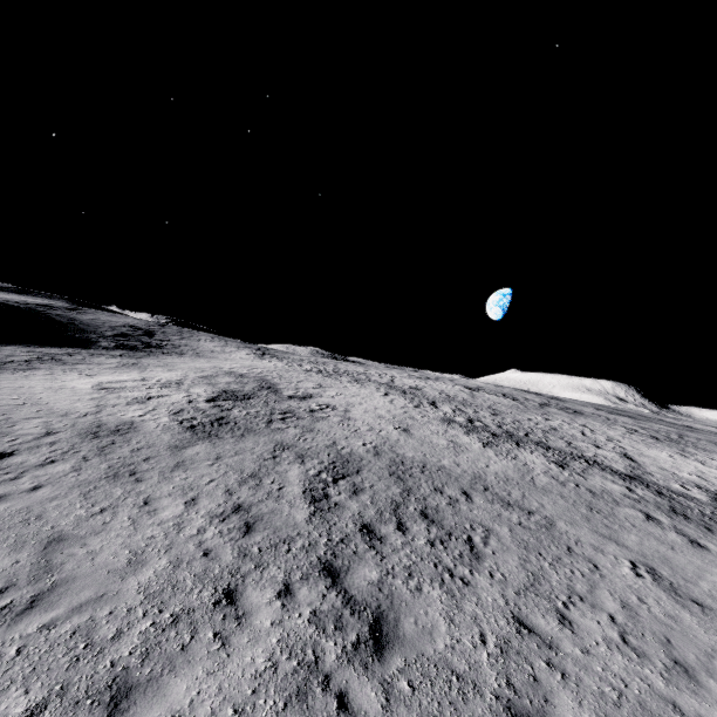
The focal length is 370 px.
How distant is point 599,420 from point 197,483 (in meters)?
44.0

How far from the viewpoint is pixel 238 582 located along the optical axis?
7408 mm

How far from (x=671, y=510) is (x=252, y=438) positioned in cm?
1712

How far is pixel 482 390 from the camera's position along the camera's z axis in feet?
182

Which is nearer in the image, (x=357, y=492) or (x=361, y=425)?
(x=357, y=492)

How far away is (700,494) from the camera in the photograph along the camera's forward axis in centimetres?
1748

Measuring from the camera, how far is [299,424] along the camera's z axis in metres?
19.1

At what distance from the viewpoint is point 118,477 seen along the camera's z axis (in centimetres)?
1066

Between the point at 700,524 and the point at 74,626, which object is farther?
the point at 700,524

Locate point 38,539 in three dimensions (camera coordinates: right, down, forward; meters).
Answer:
(-6.62, 3.76, 7.63)

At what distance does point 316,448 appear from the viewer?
15901mm

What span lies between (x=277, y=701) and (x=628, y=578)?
933 cm

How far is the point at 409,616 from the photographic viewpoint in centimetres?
727

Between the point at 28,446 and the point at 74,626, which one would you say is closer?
the point at 74,626

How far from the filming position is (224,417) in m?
18.3

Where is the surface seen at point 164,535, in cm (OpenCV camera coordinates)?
(-440, 405, 843)

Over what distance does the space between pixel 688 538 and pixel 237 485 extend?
14923 millimetres

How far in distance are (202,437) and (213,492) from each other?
480 centimetres

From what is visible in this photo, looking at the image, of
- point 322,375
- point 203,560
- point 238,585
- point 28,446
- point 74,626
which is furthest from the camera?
point 322,375

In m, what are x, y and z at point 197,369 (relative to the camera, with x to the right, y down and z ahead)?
(-15.87, 1.20, 36.70)

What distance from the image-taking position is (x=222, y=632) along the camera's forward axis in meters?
6.25

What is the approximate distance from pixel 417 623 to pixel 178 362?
39554 millimetres

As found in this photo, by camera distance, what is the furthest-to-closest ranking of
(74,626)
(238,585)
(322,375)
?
1. (322,375)
2. (238,585)
3. (74,626)
